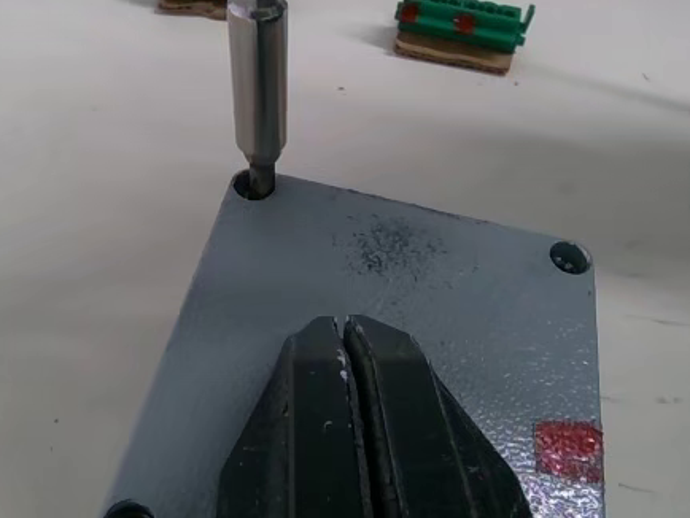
Question: Quick sanity check: the lid near (410,320) more than 0.14 meters out from the camera? (Y/N)
Answer: N

Question: How far does the point at (406,309) lie from the point of view of this shot? Use meters. Leave out the unit.
Answer: 0.110

Question: Between the point at (406,309) and the lid near (410,320), how far is it? Use meters. Leave out the unit.
Answer: 0.002

Question: The point at (259,216) or the point at (550,86): which one is farther away from the camera?
Answer: point at (550,86)

Question: which one closer to camera, the point at (519,305) or the point at (164,471)?
Answer: point at (164,471)

Question: Which is further off, the point at (352,332) or the point at (396,412)?
Answer: point at (352,332)

